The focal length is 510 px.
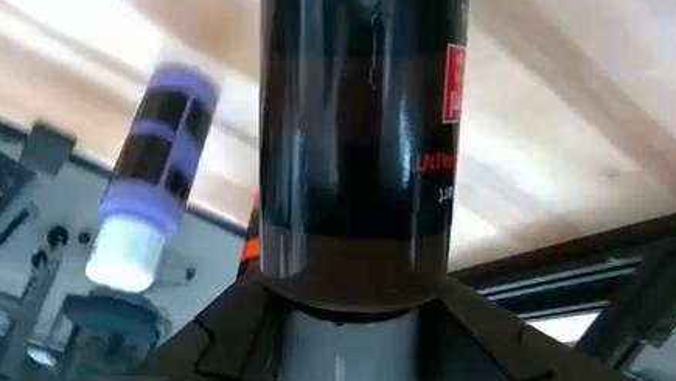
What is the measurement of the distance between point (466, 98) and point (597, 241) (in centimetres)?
14.8

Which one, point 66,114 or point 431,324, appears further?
point 66,114

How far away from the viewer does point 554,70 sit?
0.684ft

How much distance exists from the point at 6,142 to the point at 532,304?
1.204 feet

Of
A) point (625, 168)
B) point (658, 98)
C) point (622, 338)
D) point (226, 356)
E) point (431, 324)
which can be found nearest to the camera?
point (226, 356)

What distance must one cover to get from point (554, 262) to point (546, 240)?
1.5 cm

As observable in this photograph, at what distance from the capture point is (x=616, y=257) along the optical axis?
300 mm

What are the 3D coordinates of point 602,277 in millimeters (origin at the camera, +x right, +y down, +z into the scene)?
(159, 53, 317)

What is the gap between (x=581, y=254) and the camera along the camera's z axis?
1.047 ft

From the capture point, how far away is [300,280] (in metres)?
0.079

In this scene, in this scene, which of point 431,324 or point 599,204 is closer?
point 431,324

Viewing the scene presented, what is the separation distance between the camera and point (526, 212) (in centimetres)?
30.4

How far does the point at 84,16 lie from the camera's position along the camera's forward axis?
0.687 ft

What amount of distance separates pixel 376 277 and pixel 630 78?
0.179m

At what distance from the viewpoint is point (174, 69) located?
229 mm

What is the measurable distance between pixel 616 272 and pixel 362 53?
295 millimetres

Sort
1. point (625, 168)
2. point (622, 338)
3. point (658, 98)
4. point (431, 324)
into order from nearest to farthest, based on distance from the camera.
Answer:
point (431, 324), point (658, 98), point (625, 168), point (622, 338)

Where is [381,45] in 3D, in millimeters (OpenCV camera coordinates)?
(6, -20, 70)

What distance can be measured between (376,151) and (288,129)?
1.4cm

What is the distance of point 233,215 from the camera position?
1.165ft

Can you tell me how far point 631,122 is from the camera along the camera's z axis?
0.749 ft

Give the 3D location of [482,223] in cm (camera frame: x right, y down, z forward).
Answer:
(8.9, 2.0, 32.2)

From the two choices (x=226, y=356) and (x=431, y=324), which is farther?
(x=431, y=324)
